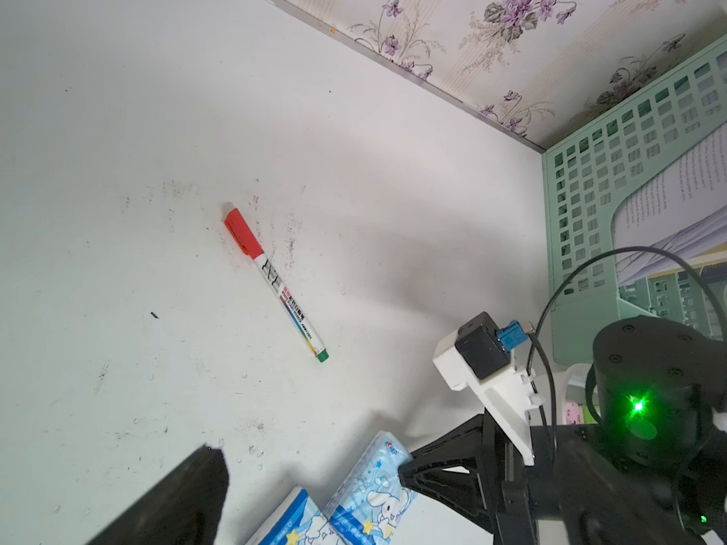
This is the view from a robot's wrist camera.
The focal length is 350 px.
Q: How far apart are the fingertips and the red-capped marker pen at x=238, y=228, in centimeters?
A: 25.0
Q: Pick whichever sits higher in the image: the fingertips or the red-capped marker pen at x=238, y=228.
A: the red-capped marker pen at x=238, y=228
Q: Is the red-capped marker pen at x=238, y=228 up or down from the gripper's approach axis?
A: down
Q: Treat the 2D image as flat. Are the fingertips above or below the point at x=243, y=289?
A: below
